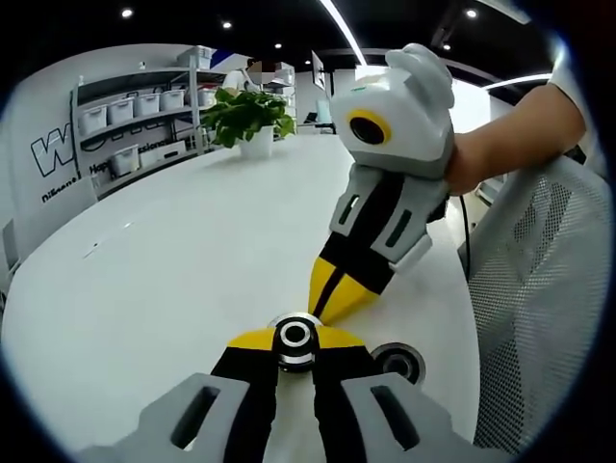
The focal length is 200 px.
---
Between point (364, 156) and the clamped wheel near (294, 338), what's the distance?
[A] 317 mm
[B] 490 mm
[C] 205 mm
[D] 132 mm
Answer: D
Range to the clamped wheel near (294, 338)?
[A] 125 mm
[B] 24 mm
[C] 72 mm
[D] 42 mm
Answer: A
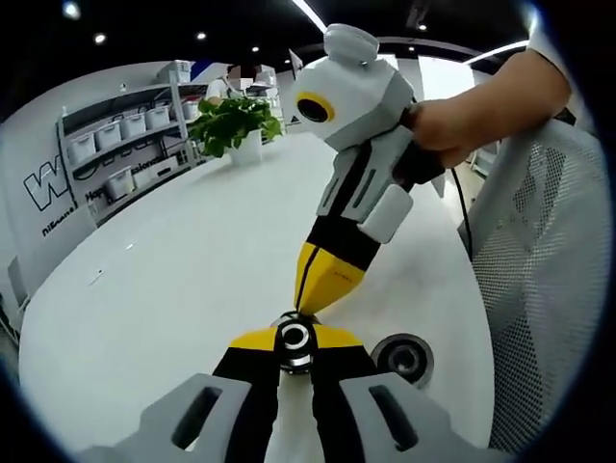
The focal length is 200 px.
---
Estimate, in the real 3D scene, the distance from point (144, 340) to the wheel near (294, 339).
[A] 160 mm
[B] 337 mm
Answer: A
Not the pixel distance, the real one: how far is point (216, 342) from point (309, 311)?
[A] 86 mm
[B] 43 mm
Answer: A
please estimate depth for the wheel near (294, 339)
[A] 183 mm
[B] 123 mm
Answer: B
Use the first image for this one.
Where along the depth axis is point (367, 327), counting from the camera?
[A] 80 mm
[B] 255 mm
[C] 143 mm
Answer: C
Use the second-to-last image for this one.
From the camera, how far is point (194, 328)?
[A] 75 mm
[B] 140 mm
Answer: B
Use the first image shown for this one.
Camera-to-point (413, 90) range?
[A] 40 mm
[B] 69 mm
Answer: B
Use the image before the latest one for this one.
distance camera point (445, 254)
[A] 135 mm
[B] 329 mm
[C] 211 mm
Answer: C
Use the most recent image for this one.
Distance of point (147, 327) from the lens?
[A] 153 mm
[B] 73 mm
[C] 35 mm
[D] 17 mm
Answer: A
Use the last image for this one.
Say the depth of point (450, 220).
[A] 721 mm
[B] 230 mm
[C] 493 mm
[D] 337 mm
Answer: B
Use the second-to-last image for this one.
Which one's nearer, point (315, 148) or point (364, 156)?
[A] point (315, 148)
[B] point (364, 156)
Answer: B
